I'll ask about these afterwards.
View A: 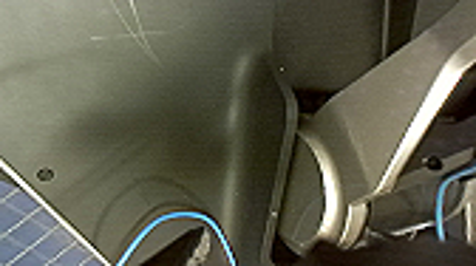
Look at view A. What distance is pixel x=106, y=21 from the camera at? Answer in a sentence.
From where the picture was taken, pixel x=106, y=21 is about 17.6 cm away.
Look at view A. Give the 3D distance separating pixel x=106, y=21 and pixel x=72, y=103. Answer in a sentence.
Pixel x=72, y=103 lies at a distance from pixel x=106, y=21 of about 6.2 cm.
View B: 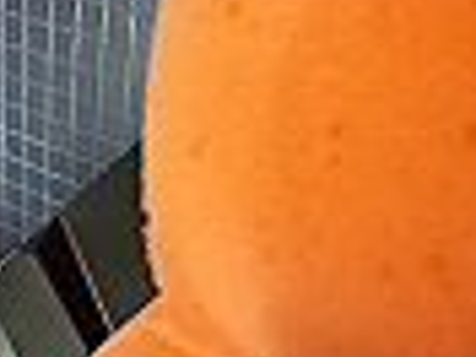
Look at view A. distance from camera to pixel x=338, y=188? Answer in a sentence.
Along the camera's viewing axis, pixel x=338, y=188 is 19.2 cm out.
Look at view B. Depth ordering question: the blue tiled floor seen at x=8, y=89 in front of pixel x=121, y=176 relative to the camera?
No
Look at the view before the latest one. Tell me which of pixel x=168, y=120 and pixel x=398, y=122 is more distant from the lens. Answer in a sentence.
As for pixel x=168, y=120 and pixel x=398, y=122, the farther away is pixel x=168, y=120.
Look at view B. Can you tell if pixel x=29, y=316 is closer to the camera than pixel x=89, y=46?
Yes
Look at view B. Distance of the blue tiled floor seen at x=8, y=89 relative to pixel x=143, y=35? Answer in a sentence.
The vector from pixel x=143, y=35 to the blue tiled floor seen at x=8, y=89 has a length of 31.5 cm.
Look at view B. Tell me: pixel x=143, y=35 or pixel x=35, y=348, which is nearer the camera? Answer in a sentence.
Of pixel x=143, y=35 and pixel x=35, y=348, the lower depth value goes to pixel x=35, y=348.
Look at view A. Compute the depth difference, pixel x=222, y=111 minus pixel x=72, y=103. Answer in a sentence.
Seen from the camera, pixel x=222, y=111 lies further off than pixel x=72, y=103 by about 5.2 cm.
